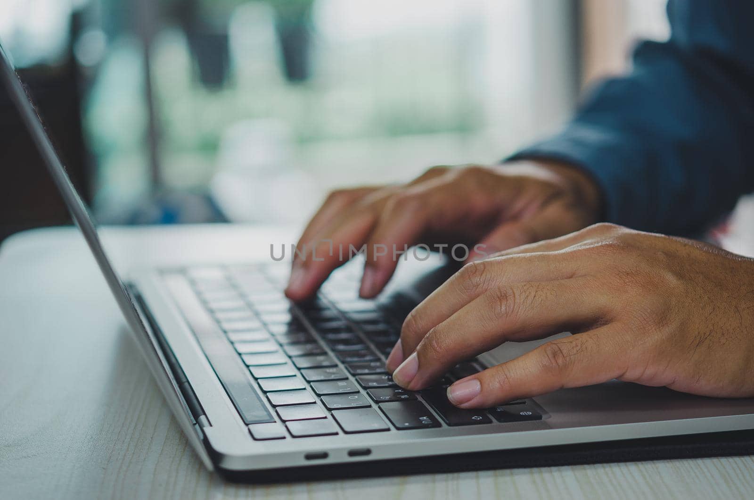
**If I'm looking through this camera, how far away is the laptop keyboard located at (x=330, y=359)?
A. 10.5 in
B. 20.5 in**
B.

